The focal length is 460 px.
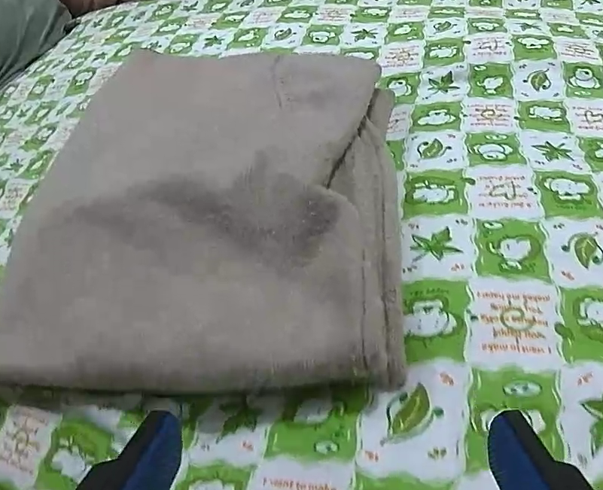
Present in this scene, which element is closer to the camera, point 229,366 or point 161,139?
point 229,366

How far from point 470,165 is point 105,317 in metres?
0.227

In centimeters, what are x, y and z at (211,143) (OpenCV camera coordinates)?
(-5.1, -5.8, 25.7)

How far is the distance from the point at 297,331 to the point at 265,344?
1.4 cm

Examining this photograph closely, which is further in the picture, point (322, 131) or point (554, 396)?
point (322, 131)

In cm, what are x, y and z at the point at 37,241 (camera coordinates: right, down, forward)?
(-15.5, -0.6, 24.0)

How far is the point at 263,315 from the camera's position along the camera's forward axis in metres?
0.192

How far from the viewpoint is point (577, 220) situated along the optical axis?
0.728ft

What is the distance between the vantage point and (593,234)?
0.212 meters

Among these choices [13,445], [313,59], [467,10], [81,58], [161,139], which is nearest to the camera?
[13,445]

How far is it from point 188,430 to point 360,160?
164 mm

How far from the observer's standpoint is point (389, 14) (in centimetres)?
44.8

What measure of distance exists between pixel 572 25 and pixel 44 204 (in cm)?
48.4

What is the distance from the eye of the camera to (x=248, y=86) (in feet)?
1.040

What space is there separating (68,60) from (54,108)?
4.25 inches

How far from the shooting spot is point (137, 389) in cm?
19.9

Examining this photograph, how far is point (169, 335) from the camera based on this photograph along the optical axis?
0.639 ft

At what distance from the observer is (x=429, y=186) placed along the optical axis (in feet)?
0.892

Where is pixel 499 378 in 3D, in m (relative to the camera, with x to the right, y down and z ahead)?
(0.079, 0.052, 0.167)

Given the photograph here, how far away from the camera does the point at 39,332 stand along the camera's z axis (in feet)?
0.686

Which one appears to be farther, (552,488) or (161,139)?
(161,139)

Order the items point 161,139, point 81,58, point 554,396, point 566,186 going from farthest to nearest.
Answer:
point 81,58
point 161,139
point 566,186
point 554,396

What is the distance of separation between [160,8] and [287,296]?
53.7 centimetres
